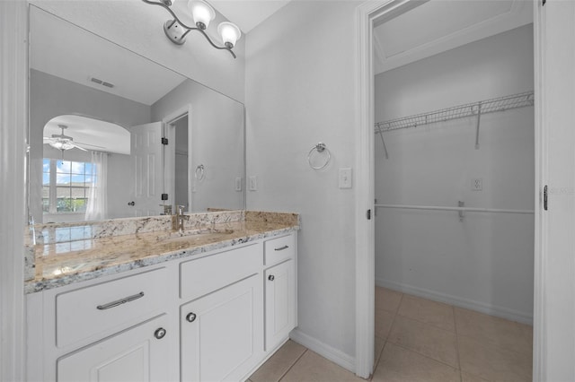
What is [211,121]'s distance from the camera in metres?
1.71

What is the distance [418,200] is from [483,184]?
542 mm

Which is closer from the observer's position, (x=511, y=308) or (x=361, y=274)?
(x=361, y=274)

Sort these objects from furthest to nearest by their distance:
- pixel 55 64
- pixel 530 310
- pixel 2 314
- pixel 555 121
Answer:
pixel 530 310 → pixel 55 64 → pixel 555 121 → pixel 2 314

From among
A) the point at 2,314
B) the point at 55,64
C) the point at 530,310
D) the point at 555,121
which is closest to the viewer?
the point at 2,314

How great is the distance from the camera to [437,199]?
2.24 meters

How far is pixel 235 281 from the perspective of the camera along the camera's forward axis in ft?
3.70

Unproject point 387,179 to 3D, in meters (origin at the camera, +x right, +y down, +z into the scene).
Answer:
(1.14, -0.13, 2.55)

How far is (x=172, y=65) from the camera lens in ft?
4.79

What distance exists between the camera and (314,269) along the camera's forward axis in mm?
1527

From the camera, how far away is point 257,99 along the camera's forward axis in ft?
6.08

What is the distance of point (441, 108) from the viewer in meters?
2.21

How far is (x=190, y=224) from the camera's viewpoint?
1526mm

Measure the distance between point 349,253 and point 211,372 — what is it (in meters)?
0.91

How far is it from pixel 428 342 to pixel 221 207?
1.80 m

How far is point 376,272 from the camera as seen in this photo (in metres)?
2.59

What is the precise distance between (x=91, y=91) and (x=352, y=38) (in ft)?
4.82

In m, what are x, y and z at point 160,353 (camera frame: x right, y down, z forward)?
(-0.47, 0.60, 0.83)

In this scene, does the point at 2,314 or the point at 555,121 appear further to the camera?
the point at 555,121

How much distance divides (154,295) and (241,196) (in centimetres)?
112

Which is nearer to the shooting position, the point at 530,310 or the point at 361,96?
the point at 361,96

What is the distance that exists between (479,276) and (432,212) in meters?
0.66

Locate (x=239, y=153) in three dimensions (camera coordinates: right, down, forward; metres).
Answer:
(-0.40, -0.31, 1.88)
